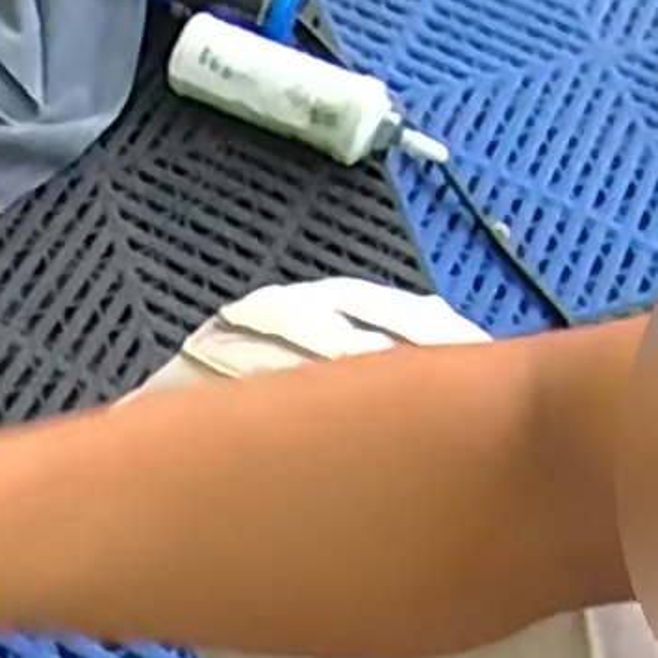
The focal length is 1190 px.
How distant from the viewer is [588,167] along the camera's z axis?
0.894 metres

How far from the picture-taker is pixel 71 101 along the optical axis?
0.839m

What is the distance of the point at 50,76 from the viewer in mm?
836

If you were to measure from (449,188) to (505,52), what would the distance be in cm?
13.8

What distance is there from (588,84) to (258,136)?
0.862 ft

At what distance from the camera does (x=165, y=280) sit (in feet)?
2.655

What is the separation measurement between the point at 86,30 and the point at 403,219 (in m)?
0.270

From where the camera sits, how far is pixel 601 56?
3.050 ft

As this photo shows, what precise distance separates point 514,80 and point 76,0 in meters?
0.337

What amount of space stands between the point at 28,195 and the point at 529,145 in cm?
37.1

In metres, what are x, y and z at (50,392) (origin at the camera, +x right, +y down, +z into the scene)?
(-0.183, 0.041, 0.777)

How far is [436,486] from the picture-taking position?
32.5 centimetres

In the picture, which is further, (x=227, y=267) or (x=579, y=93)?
(x=579, y=93)

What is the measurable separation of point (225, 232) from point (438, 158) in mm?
161

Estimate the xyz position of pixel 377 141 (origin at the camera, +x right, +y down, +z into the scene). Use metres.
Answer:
(0.034, -0.133, 0.838)

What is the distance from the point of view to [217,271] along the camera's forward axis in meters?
0.819

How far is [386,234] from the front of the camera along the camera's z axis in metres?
0.848

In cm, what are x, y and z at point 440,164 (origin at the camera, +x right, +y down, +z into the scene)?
(7.9, -11.9, 85.6)

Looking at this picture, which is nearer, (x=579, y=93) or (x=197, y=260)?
(x=197, y=260)

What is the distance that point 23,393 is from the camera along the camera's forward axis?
77.5 centimetres
